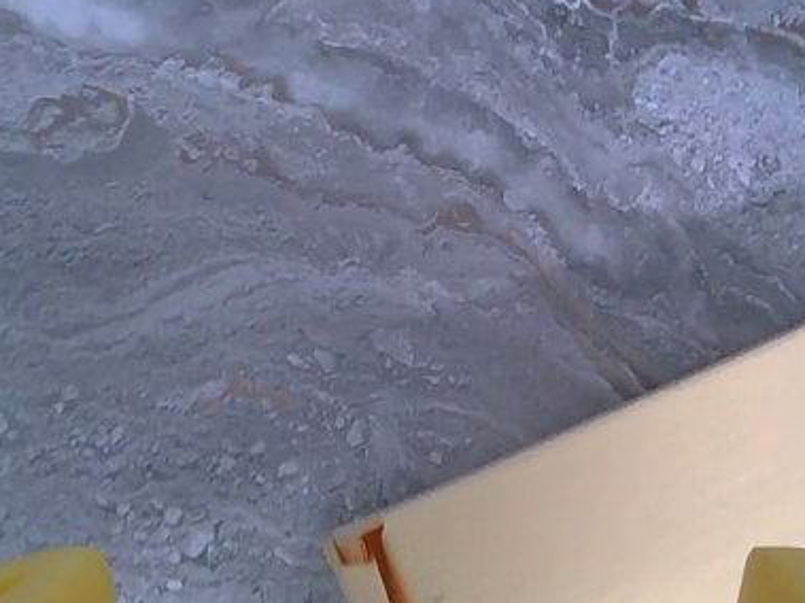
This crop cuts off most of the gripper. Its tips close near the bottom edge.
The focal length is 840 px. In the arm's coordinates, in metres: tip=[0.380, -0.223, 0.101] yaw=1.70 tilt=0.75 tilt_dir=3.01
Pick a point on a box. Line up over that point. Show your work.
Box: at (744, 514)
Going straight down, the gripper lands at: (358, 567)
Offset right in the image: about 0.068 m
Offset up in the image: about 0.007 m
Image right, in the arm's axes = (cos(yaw), sin(yaw)) = (cos(1.70), sin(1.70)) = (-0.129, 0.992)
Image up, in the arm's axes = (-sin(yaw), cos(yaw)) = (-0.992, -0.129)
Move = offset right * image right + offset up * image up = 0.068 * (-0.129, 0.992) + 0.007 * (-0.992, -0.129) = (-0.016, 0.067) m
Goal = tip + move = (0.380, -0.223) + (-0.016, 0.067) = (0.364, -0.156) m
Distance to move = sqrt((-0.016)^2 + 0.067^2) = 0.069 m
Lined up before moving (within 0.02 m)? 0.069 >= 0.02, so no
